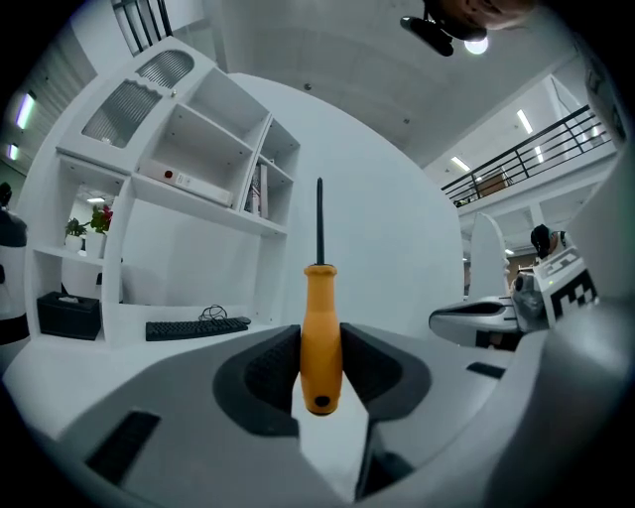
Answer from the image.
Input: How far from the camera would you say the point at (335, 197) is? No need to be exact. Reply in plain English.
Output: 112 cm.
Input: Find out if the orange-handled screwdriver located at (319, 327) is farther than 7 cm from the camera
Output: yes
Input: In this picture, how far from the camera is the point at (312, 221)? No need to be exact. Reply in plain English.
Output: Looks like 106 cm.
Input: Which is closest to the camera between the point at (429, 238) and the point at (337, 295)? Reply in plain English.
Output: The point at (337, 295) is closer.
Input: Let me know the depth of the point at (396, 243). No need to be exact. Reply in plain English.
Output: Close to 123 cm.
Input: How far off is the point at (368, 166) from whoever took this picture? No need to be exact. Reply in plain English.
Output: Close to 126 cm.
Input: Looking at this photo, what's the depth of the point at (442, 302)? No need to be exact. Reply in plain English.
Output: It's about 136 cm away.
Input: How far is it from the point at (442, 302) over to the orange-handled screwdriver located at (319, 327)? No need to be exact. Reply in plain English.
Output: Estimated: 195 cm.
